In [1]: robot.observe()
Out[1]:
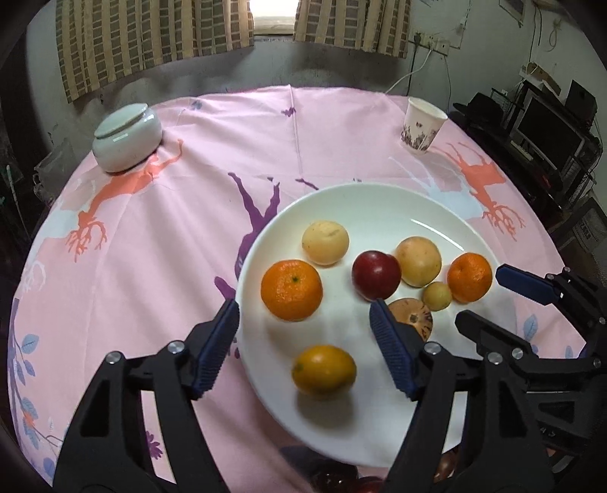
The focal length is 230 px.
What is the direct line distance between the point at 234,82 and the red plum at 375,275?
0.998 m
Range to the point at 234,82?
0.793 m
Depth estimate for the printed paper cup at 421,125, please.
0.302 m
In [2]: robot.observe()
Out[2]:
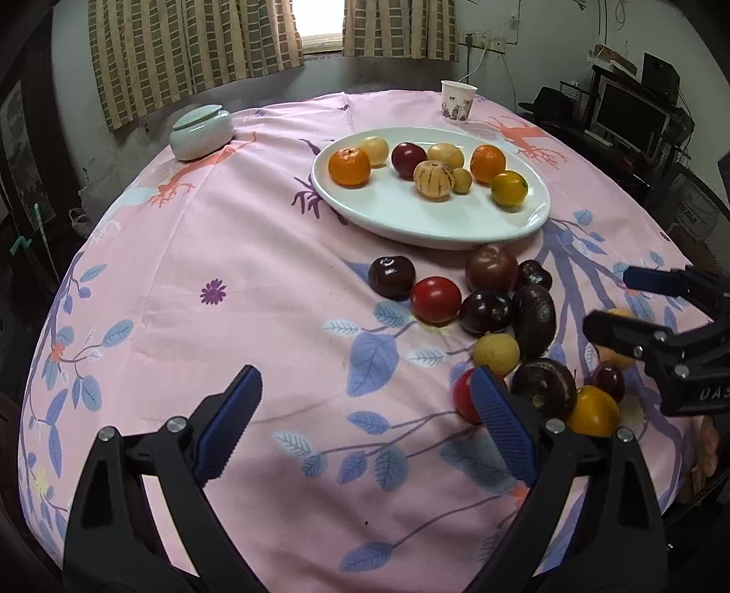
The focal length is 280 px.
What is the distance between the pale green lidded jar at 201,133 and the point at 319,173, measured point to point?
0.329 m
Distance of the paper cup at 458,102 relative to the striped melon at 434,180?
0.324 m
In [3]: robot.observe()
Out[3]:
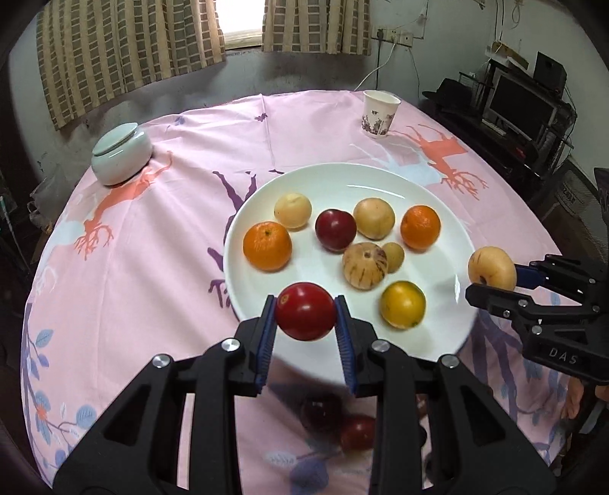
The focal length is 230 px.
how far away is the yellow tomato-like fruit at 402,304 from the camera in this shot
0.163 m
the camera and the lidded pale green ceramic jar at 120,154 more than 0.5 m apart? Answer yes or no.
no
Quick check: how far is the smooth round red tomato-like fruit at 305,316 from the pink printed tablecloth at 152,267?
0.210 m
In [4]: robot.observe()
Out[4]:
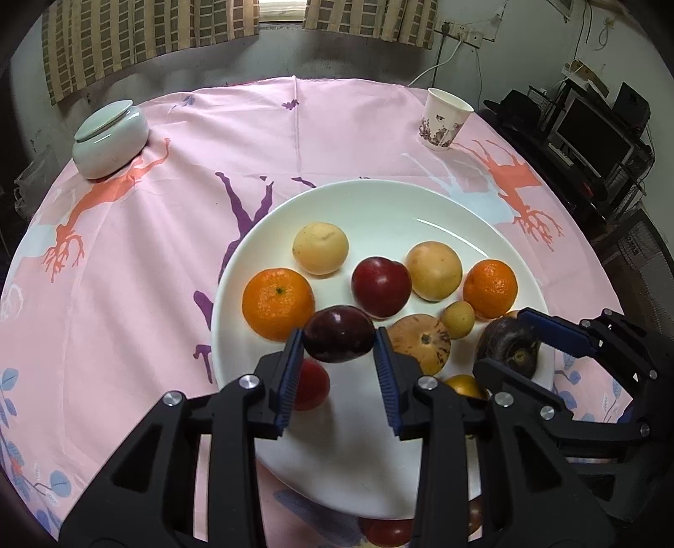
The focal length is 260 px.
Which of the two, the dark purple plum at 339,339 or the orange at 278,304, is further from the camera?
the orange
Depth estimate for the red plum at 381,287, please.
0.158 m
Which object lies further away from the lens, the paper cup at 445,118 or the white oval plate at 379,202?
the paper cup
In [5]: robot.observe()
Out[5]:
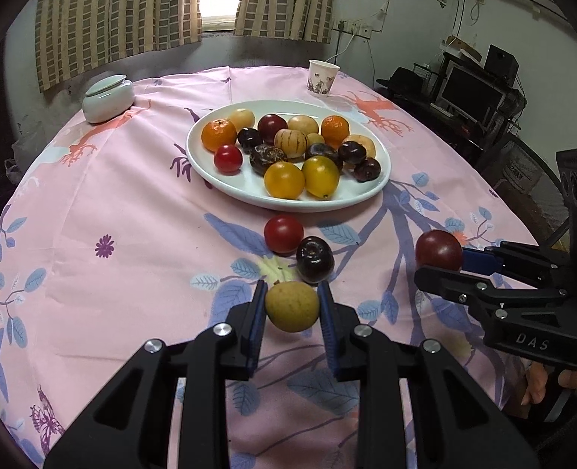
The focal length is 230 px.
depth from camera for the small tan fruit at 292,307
0.103 m
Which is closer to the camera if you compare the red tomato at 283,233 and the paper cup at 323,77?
the red tomato
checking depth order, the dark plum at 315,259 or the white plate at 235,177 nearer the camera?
the dark plum
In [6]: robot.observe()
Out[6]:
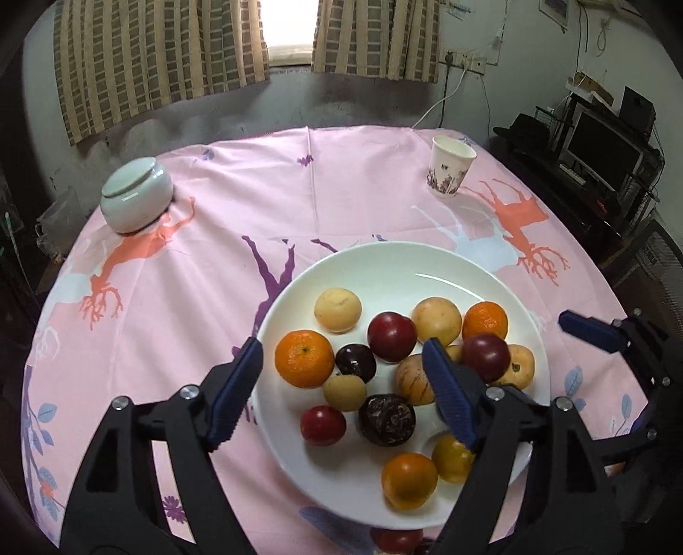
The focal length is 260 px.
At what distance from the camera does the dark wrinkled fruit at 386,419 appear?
0.157 m
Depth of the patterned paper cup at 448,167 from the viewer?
0.339 m
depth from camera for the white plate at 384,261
0.260 m
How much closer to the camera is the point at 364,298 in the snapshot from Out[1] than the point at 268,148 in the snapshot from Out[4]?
0.104 m
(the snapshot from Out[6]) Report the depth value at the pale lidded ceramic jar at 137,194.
0.289 m
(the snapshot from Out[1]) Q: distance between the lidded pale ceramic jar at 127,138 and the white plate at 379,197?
0.371 m
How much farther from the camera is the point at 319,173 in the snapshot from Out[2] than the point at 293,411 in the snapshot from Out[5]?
0.150 m
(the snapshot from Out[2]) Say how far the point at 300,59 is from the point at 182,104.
0.539 m
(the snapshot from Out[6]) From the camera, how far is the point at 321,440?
0.147 m
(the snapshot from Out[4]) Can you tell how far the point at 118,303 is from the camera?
0.159 m
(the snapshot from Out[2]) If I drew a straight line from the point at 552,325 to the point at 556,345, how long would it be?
0.045 m
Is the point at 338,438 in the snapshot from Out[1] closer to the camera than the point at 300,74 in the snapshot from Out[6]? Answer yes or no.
yes
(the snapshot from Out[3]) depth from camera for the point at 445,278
0.213 m
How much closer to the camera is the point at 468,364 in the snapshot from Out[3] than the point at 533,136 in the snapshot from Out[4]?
0.584 m
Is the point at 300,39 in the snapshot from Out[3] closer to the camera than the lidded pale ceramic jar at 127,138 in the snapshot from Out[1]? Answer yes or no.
no
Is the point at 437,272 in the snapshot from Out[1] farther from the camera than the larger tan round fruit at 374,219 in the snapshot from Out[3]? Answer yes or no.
no
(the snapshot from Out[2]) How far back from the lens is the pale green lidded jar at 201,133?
0.393 m
